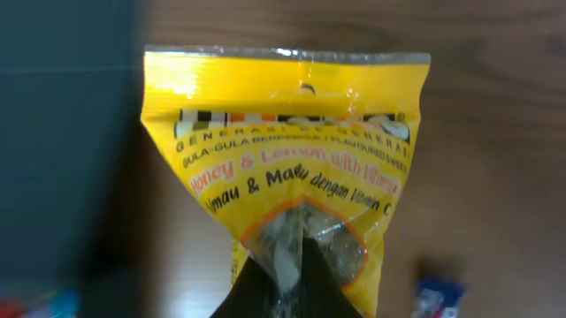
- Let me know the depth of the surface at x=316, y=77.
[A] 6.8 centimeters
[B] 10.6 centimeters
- B
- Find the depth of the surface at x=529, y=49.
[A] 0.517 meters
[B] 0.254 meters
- B
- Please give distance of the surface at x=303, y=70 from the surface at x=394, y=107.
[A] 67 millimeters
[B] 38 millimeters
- B
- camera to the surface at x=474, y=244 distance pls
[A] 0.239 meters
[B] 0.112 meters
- A
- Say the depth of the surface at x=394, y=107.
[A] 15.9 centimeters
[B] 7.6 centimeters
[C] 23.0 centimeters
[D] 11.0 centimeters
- D
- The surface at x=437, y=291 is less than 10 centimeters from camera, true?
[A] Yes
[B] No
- B
